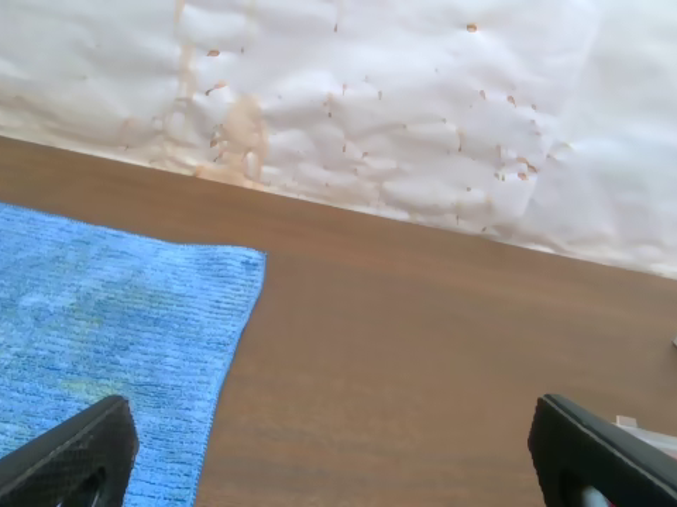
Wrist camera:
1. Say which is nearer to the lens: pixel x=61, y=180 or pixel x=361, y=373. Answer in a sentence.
The nearer one is pixel x=361, y=373.
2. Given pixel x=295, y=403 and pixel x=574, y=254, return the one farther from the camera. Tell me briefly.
Looks like pixel x=574, y=254.
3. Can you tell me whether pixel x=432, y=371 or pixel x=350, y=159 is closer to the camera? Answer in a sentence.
It looks like pixel x=432, y=371 is nearer.
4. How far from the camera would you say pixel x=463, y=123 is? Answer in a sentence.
It's 23 inches away.
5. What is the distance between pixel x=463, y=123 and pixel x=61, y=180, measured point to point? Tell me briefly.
19 inches
